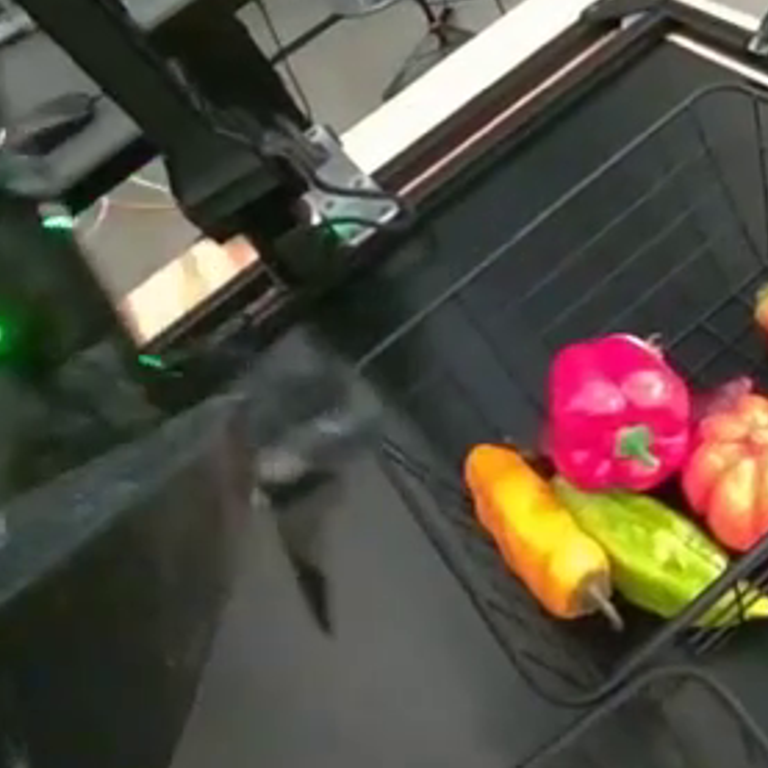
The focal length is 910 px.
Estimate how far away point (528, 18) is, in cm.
87.4
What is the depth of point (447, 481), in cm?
56.7
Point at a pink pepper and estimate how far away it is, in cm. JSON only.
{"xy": [616, 414], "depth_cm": 43.2}
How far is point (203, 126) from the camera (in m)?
0.61
